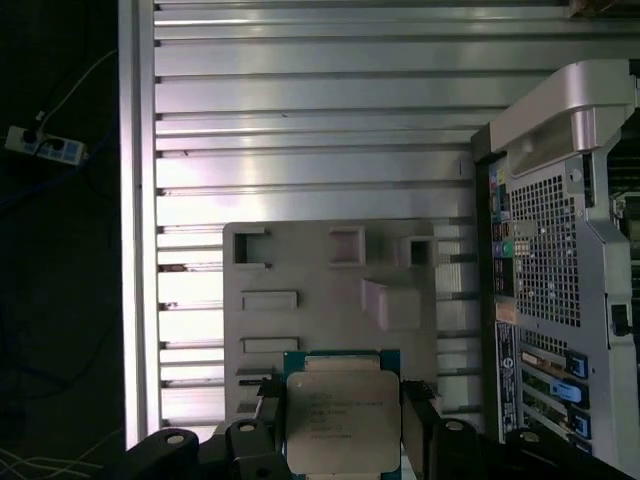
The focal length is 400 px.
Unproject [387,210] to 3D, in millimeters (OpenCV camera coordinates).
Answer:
(71, -36, 415)

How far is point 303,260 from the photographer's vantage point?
405 mm

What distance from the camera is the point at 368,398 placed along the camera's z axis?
0.142 meters

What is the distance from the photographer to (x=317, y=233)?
40.7 centimetres

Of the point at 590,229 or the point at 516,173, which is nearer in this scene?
the point at 590,229

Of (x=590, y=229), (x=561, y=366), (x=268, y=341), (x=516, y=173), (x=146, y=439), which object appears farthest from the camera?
(x=268, y=341)

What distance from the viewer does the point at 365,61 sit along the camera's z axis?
0.421 m

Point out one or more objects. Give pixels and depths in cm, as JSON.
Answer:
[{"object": "cpu", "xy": [343, 419], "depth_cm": 14.2}]

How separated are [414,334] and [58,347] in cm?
121.5

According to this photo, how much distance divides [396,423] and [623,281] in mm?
200

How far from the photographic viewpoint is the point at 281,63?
0.419 m

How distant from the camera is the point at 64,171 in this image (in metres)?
1.205

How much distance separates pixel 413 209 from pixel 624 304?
20.8cm

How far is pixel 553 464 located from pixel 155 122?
0.435 m

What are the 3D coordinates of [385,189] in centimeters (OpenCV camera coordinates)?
(6.9, -5.8, 41.6)

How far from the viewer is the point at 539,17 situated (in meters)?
0.428

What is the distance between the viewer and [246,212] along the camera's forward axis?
0.411 meters

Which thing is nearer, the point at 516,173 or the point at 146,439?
the point at 146,439
